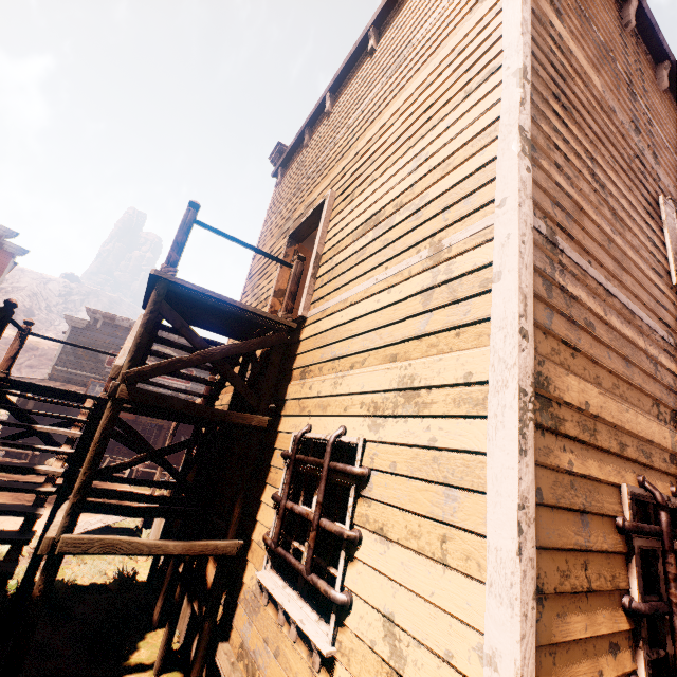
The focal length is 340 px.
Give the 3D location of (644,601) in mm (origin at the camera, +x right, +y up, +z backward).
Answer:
(2196, -1885, -2428)

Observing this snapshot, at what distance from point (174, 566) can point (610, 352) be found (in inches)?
277

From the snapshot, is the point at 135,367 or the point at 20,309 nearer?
the point at 135,367

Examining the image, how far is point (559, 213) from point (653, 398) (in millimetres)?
1970

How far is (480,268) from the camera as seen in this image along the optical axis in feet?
8.11

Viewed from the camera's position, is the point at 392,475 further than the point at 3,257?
No

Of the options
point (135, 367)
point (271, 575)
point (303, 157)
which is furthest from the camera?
point (303, 157)

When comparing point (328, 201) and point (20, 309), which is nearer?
point (328, 201)

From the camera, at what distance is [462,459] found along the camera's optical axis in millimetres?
2092

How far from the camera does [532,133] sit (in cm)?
274

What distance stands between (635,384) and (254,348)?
13.2ft

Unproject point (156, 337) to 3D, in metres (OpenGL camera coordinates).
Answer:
(-2.95, 0.01, -5.48)

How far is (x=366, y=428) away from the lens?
2.96 metres

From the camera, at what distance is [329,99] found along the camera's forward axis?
790 centimetres

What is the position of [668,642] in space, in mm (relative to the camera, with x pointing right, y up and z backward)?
(2411, -2225, -2477)

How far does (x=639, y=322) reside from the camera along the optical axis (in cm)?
330

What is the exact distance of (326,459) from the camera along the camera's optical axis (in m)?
3.06

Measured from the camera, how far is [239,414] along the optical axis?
4.24 metres

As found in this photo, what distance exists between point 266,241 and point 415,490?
8.20 meters

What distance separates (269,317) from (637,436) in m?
4.06

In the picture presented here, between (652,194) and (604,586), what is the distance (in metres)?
4.90

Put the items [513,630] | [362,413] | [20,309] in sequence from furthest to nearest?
[20,309] → [362,413] → [513,630]

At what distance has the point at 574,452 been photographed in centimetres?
219
